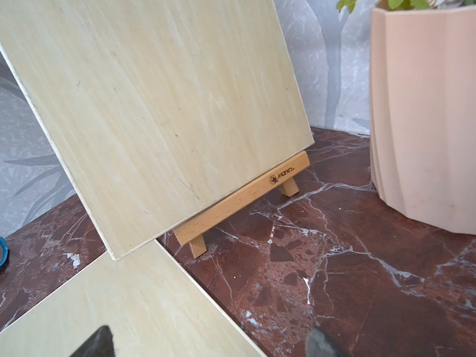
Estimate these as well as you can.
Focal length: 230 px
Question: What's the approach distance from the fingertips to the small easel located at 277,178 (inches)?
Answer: ~8.7 inches

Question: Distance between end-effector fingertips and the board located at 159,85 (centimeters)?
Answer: ~22.8 centimeters

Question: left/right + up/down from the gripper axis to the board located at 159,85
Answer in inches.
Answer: left by 2.1 inches, then up by 3.4 inches

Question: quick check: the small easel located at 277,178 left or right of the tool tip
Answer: right

